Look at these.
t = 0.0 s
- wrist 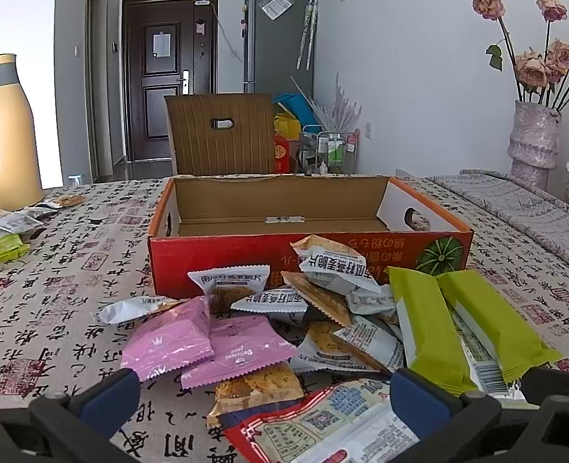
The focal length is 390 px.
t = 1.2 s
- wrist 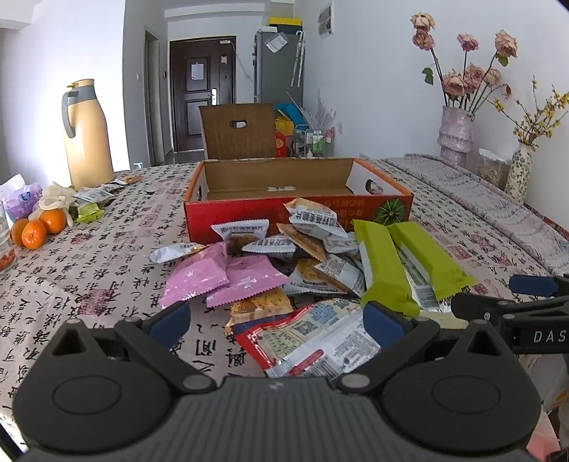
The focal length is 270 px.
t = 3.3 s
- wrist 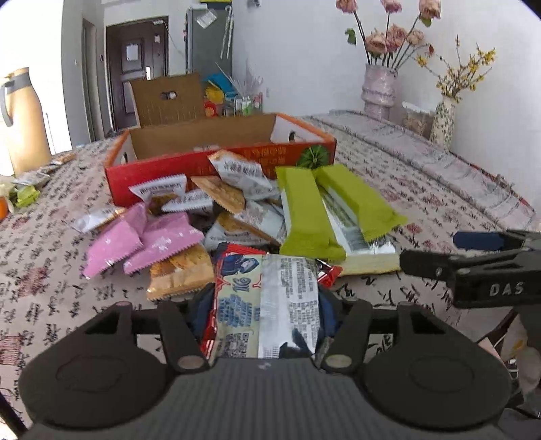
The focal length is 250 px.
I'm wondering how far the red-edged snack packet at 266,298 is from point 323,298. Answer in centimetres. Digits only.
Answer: 2.8
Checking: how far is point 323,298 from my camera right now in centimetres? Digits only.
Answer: 11.6
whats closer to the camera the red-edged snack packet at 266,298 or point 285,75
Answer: red-edged snack packet at 266,298
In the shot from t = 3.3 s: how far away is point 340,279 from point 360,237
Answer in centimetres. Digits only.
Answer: 4.6
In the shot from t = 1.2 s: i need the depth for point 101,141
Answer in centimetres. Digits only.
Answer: 58.6
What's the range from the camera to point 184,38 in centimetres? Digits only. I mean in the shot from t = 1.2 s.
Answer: 356.8
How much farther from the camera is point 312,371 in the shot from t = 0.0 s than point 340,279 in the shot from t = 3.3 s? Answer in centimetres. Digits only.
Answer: 5.9
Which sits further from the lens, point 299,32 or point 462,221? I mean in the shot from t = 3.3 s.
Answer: point 299,32
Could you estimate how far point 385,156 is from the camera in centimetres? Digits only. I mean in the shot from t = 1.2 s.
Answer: 146.0
